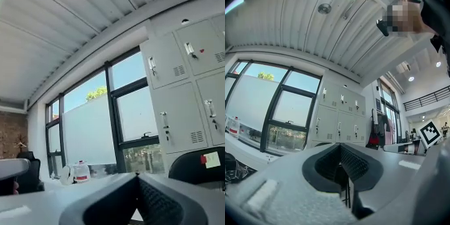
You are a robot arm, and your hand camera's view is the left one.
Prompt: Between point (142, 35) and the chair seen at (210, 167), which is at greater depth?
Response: Point (142, 35).

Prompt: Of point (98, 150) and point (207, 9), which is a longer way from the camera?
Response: Point (98, 150).

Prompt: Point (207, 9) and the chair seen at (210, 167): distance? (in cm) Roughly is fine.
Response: 175 cm.

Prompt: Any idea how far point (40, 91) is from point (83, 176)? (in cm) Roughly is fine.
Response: 254 cm.

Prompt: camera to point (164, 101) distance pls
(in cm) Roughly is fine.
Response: 73 cm.

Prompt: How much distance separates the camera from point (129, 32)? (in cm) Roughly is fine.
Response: 161 cm.

